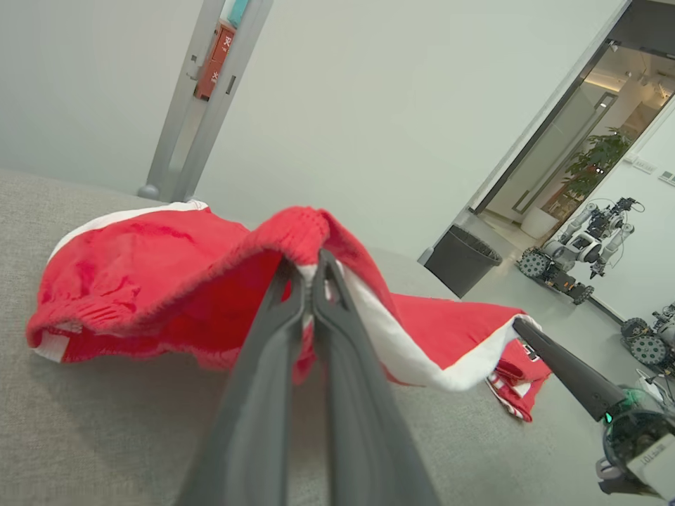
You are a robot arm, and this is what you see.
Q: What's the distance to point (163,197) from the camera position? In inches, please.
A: Point (163,197) sits about 26.6 in away.
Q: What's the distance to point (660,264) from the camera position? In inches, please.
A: Point (660,264) sits about 154.8 in away.
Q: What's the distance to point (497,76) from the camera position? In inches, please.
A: Point (497,76) sits about 36.8 in away.
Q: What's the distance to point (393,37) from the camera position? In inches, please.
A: Point (393,37) sits about 28.1 in away.
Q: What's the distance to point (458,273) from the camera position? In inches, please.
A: Point (458,273) sits about 57.2 in away.
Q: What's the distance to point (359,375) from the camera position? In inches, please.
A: Point (359,375) sits about 2.7 in away.
